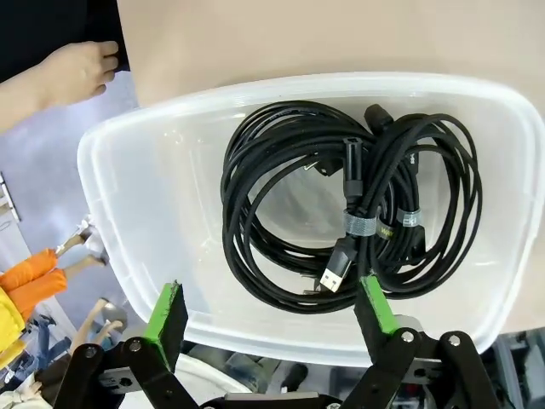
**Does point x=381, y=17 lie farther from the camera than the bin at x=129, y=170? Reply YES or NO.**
NO.

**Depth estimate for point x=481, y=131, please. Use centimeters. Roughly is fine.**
It's 22 centimeters away.

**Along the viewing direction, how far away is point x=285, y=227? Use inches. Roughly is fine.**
12 inches from the camera.

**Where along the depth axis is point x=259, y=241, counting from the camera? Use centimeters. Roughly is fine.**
The depth is 28 centimeters.

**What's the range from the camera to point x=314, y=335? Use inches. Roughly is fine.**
10 inches.

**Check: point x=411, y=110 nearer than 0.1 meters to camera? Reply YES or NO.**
NO.

